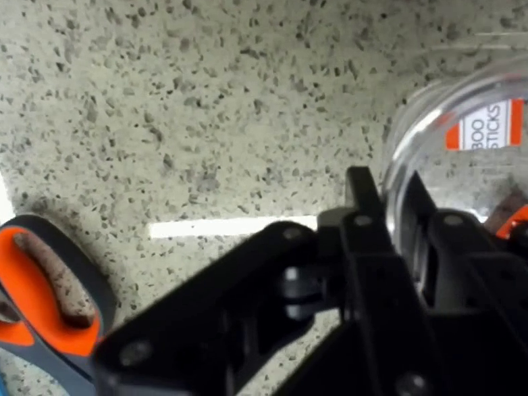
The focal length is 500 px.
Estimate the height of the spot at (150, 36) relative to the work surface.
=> Its height is 0.0 inches.
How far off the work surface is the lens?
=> It's 7.7 inches up.
